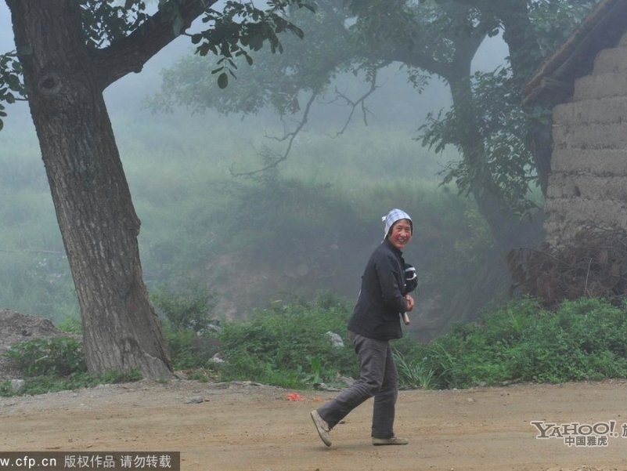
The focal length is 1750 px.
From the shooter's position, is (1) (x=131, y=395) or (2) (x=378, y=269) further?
(1) (x=131, y=395)

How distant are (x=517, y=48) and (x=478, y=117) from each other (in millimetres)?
2618

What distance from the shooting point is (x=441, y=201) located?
171ft

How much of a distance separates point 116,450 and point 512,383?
21.4 feet

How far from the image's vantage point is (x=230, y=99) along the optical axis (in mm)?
47818

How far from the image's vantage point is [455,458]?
1071 centimetres

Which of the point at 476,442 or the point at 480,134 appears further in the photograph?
the point at 480,134

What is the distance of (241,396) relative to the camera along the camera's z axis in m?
15.7

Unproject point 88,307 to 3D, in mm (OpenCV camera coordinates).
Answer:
(-2209, 706, 17130)

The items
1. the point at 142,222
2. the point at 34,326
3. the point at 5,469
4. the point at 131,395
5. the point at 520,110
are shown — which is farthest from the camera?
the point at 142,222

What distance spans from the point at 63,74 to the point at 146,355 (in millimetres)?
2866

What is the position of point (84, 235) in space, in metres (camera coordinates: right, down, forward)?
(-2.22, 0.00, 16.91)

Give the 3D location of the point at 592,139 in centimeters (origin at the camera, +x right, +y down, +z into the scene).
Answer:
(375, -130, 2351)

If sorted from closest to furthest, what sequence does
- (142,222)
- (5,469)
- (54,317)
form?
1. (5,469)
2. (54,317)
3. (142,222)

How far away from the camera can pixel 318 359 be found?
1887 centimetres

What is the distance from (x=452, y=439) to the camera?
39.1 feet

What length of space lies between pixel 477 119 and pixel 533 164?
2.38 meters

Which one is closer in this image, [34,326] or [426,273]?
[34,326]

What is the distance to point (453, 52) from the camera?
40742 mm

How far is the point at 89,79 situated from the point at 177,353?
161 inches

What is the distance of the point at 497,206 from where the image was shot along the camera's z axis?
39.1 meters

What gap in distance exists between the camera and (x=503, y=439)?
11833 mm

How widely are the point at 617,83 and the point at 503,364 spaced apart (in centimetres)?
674
